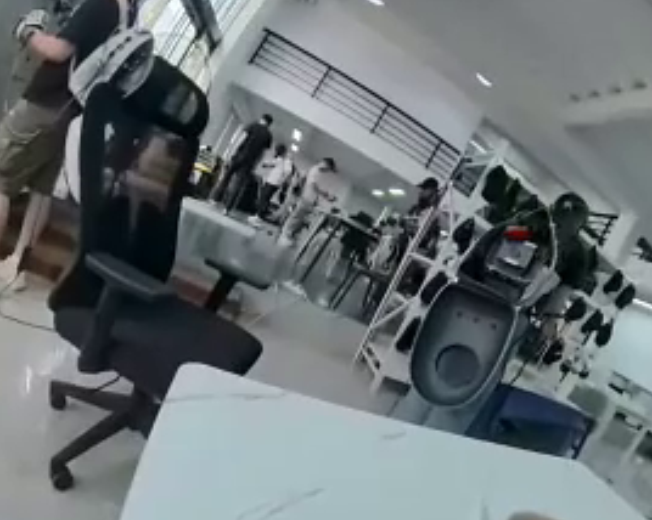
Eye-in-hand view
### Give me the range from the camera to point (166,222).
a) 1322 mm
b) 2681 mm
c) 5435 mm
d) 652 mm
a)

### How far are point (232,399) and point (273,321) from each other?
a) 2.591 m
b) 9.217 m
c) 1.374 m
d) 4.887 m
a)

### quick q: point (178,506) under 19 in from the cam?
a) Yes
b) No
a)

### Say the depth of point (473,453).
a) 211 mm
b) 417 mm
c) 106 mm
b)

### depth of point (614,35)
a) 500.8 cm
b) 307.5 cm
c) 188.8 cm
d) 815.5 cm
c)

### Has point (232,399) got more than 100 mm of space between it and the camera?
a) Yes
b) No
a)

